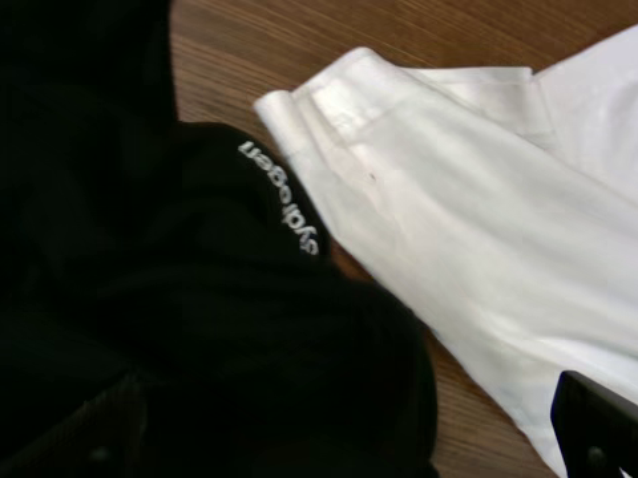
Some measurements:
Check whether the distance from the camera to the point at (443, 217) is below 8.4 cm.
no
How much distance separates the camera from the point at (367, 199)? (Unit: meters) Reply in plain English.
The point at (367, 199) is at a depth of 0.202 m.
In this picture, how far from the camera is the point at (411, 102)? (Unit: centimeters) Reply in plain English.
In this image, the depth of the point at (411, 102) is roughly 20.8 cm.
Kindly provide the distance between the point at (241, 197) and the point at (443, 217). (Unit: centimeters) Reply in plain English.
The point at (443, 217) lies at a distance from the point at (241, 197) of about 10.0 cm.
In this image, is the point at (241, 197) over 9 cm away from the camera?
yes
